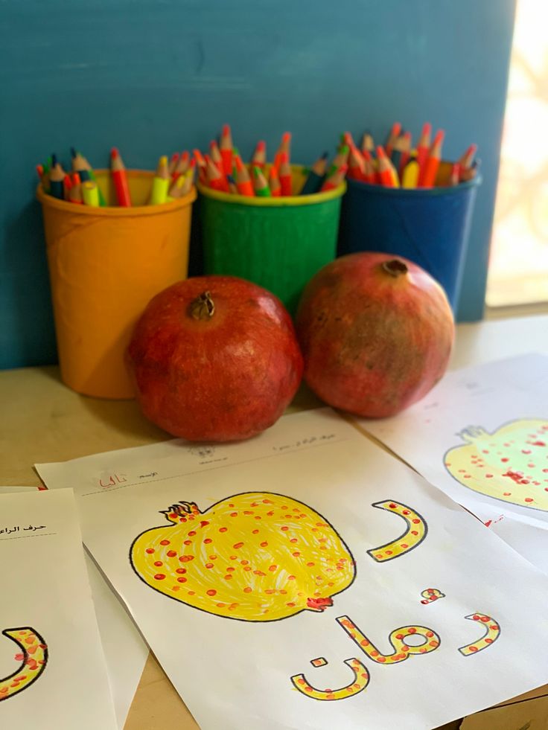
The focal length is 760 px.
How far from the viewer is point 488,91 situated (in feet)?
2.56

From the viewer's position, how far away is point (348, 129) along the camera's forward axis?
0.75 m

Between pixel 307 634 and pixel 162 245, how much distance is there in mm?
344

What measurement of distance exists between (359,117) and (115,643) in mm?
545

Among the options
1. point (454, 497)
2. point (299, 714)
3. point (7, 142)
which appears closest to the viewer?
point (299, 714)

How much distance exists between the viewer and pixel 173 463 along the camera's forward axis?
57cm

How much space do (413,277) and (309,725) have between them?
14.4 inches

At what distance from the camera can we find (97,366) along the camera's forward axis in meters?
0.66

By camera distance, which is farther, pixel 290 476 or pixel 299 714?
pixel 290 476

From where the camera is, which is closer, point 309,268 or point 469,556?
point 469,556

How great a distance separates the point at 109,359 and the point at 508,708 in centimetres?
41

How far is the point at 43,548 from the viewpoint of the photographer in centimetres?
46

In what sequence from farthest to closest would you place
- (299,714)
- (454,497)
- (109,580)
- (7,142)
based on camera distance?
(7,142)
(454,497)
(109,580)
(299,714)

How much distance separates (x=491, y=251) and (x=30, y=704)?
689 millimetres

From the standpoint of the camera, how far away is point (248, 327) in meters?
0.57

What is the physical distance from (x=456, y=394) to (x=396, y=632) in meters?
0.31

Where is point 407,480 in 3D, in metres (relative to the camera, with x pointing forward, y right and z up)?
(0.56, 0.10, -0.08)

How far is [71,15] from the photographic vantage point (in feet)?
2.04

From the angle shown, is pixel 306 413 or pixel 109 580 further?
pixel 306 413

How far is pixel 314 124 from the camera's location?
73 cm

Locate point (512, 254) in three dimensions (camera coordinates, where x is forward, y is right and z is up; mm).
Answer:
(943, 294, 136)

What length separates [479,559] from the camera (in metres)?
0.47

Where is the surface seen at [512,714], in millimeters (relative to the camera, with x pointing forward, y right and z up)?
(385, 120, -176)
